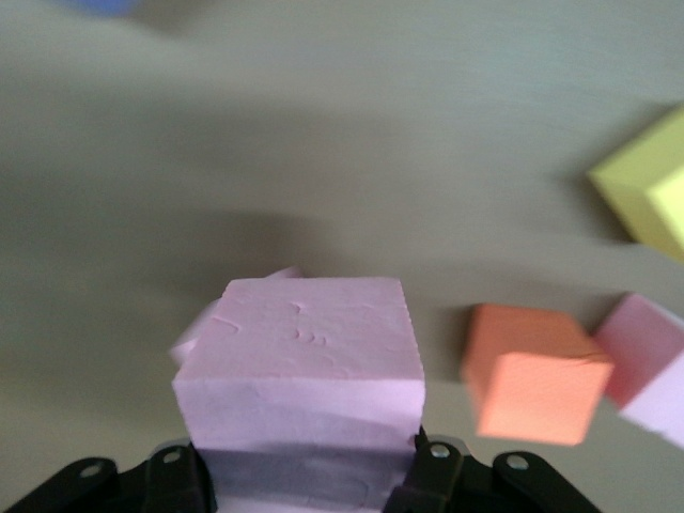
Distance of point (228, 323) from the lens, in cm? 12.8 cm.
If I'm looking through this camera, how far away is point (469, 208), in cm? 26.0 cm.
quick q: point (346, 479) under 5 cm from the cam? No.
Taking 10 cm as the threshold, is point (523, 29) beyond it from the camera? Yes.
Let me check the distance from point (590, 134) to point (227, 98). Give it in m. 0.215 m.
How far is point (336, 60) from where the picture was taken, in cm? 23.5 cm.
